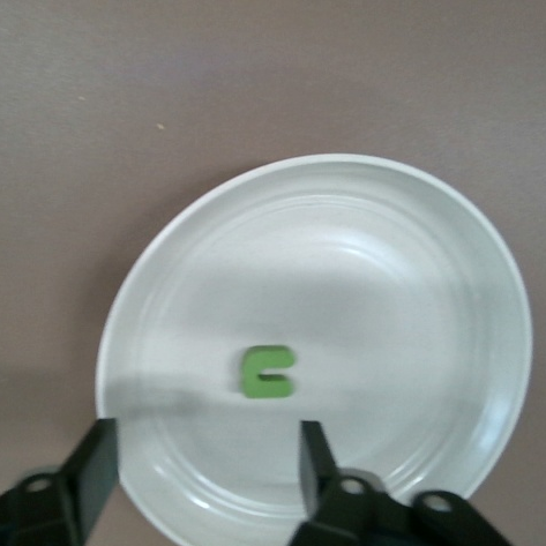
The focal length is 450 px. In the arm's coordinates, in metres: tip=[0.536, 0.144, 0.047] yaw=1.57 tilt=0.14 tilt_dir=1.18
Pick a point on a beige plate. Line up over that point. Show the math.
Beige plate: at (411, 290)
Going straight down, the gripper lands at: (203, 391)
Offset right in the picture ≈ 0.100 m
Offset up in the picture ≈ 0.044 m
Picture right, in the arm's axes = (cos(yaw), sin(yaw)) = (cos(1.57), sin(1.57)) = (0.001, 1.000)
Picture up, in the arm's axes = (-sin(yaw), cos(yaw)) = (-1.000, 0.001)
Move = offset right * picture right + offset up * picture up = 0.100 * (0.001, 1.000) + 0.044 * (-1.000, 0.001) = (-0.044, 0.100) m
New position = tip + move = (0.536, 0.144) + (-0.044, 0.100) = (0.492, 0.244) m
Length of the move = sqrt((-0.044)^2 + 0.100^2) = 0.109 m
Lined up to begin with (within 0.02 m)? 0.109 >= 0.02, so no
